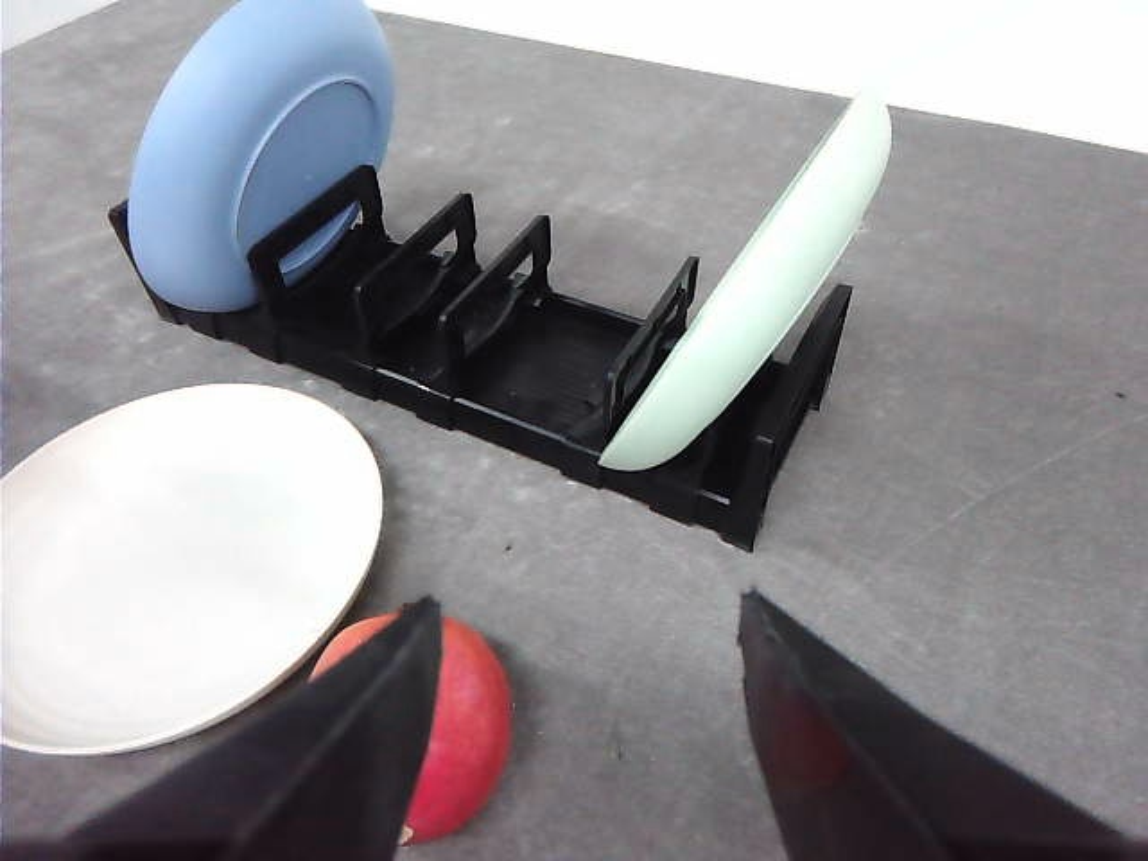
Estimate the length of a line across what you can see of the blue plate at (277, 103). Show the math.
Real span ≈ 9.8 cm
Edge pixels: (176, 72), (313, 197)
Apparent span = sqrt((313 - 176)^2 + (197 - 72)^2) = 185 px
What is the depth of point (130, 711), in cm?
34.0
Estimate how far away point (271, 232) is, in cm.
44.0
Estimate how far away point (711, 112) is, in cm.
67.5
